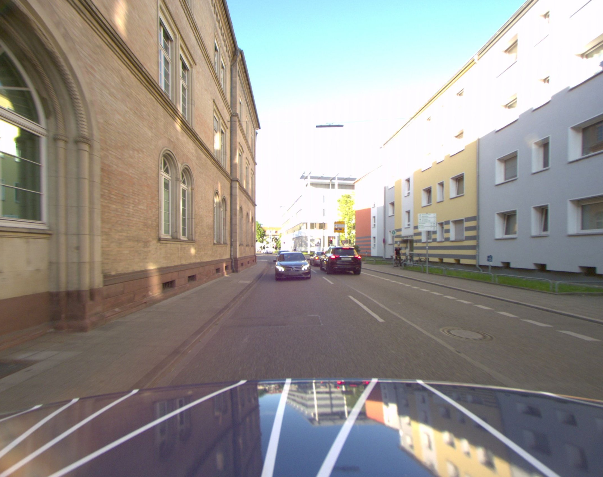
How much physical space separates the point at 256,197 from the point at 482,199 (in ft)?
59.8

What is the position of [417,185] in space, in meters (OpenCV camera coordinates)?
(9.23, -4.18, 21.19)

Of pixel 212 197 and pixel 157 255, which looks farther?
pixel 212 197

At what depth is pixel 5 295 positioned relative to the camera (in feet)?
11.4

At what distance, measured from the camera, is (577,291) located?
8672mm

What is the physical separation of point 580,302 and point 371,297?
571 cm

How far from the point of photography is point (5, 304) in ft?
11.4

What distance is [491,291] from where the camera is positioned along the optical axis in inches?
371

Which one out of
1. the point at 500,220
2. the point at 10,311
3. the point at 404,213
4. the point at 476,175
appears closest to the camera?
the point at 10,311

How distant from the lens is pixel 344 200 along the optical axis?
2259 inches

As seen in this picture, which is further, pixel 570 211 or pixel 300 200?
pixel 300 200

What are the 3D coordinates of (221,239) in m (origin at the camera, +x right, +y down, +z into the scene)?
(-4.43, 0.06, 13.80)

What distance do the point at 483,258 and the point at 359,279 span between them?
7128mm

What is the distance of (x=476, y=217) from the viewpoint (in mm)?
15026

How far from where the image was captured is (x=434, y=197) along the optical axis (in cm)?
1895

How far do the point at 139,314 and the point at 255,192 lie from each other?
2062 centimetres

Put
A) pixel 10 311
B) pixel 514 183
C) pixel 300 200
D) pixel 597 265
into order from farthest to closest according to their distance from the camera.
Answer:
pixel 300 200 > pixel 514 183 > pixel 597 265 > pixel 10 311

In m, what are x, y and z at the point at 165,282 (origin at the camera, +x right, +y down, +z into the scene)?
(-4.03, 1.29, 7.26)

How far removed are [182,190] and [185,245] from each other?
208 cm

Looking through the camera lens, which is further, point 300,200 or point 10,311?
point 300,200

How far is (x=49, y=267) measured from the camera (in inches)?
162

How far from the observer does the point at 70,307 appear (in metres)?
4.17

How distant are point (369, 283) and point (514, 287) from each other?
5.21 meters
